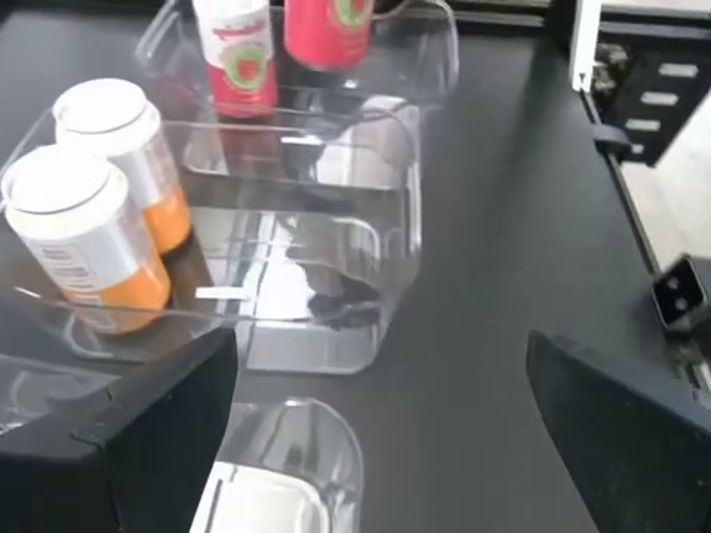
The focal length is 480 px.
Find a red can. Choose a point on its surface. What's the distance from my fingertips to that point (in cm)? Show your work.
Where the fingertips would meet: at (389, 354), depth ≈ 11.0 cm
Red can: at (326, 22), depth ≈ 34.3 cm
Ahead = object depth - fingertip depth = 34.3 - 11.0 = 23.3 cm
Right of the fingertips ≈ -2.3 cm
Down from the fingertips ≈ -19.7 cm
Total distance = √(ahead² + right² + down²) = √(23.3² + (-2.3)² + (-19.7)²) = 30.6 cm
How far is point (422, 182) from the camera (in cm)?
48.8
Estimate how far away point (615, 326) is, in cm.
39.2
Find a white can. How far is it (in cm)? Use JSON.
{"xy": [108, 119], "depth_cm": 30.5}
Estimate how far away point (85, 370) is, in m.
0.341
